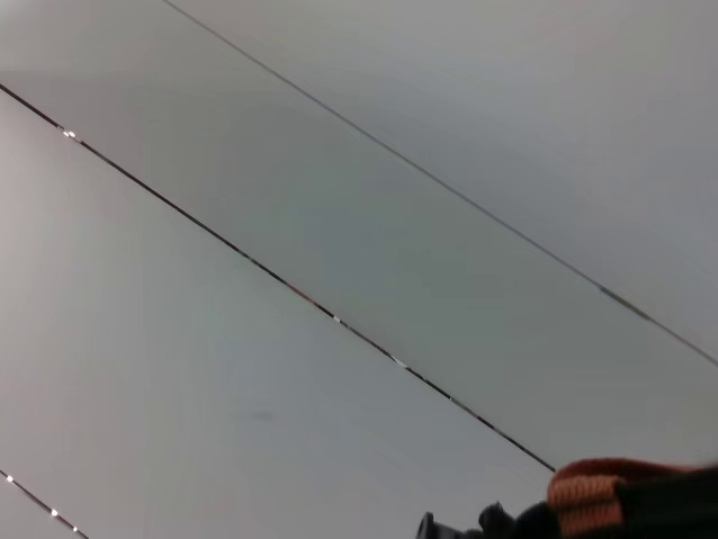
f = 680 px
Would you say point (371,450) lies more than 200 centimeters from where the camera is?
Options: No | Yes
No
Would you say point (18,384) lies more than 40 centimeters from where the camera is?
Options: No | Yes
Yes
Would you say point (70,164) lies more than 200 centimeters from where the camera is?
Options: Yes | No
No
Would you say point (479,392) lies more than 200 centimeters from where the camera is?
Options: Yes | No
No
